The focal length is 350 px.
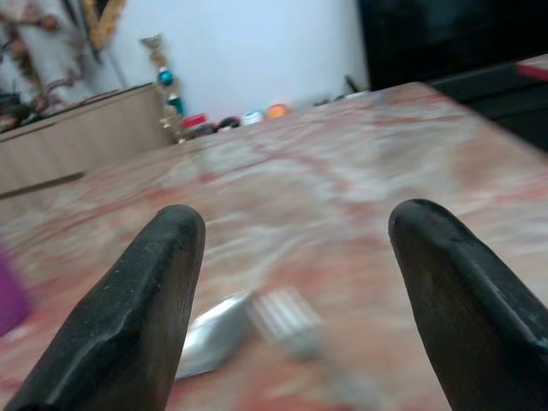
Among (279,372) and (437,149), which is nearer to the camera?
(279,372)

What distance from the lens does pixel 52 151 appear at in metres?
1.00

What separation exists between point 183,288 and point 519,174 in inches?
12.90

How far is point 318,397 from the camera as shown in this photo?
0.17 m

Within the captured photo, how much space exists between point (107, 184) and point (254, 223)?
0.50 metres

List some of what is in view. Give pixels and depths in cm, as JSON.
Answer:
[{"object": "fork", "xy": [284, 321], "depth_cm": 22.1}]

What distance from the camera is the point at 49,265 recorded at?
42.3 centimetres

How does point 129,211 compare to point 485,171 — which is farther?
point 129,211

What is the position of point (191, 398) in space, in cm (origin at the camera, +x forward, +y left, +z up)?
(18.9, 4.6, -10.3)

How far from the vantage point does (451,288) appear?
2.75 inches

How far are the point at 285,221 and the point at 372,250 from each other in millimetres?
107

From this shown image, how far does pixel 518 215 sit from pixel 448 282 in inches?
9.08

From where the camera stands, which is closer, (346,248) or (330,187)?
(346,248)

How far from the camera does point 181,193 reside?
1.715 ft

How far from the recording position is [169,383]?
7.4 centimetres

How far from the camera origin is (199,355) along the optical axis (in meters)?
0.20

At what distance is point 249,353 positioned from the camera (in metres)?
0.21

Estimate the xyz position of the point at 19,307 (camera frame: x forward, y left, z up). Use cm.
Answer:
(32.4, 24.0, -9.2)
